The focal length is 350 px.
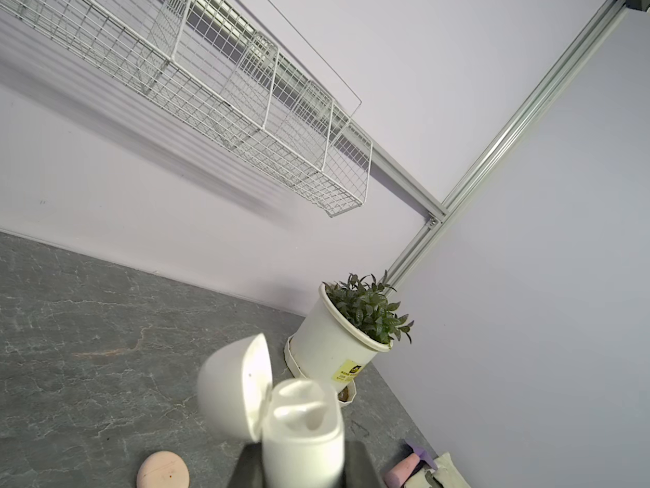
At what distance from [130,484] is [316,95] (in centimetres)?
53.5

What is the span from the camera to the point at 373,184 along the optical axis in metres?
0.807

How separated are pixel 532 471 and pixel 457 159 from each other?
2.117 ft

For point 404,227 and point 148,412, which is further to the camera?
point 404,227

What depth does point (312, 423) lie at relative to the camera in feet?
0.274

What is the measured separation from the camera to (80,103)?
458 millimetres

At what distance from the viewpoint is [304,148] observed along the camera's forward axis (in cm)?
64.2

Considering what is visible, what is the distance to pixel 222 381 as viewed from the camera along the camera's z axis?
83 millimetres

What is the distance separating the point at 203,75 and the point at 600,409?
2.862ft

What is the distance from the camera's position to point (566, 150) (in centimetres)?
86.2

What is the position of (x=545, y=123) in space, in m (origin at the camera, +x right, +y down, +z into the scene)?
(0.522, -0.267, 0.910)

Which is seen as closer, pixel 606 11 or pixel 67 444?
pixel 67 444

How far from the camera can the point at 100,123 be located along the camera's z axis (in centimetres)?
48.1

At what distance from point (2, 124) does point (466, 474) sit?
1009 mm

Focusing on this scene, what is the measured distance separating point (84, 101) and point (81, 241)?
0.670 feet

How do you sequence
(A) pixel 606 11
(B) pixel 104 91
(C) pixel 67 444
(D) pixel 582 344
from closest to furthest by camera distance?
(C) pixel 67 444 → (B) pixel 104 91 → (D) pixel 582 344 → (A) pixel 606 11

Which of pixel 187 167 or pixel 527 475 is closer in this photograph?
pixel 187 167

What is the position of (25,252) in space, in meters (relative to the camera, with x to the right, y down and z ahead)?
(-0.401, 0.010, 0.431)

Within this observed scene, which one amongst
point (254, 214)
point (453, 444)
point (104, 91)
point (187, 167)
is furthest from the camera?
point (453, 444)

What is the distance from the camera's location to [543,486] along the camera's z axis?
0.689 m

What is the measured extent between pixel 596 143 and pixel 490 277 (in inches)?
13.44

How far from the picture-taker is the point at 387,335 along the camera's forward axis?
61.4 centimetres

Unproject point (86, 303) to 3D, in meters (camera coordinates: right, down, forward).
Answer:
(-0.318, 0.074, 0.433)
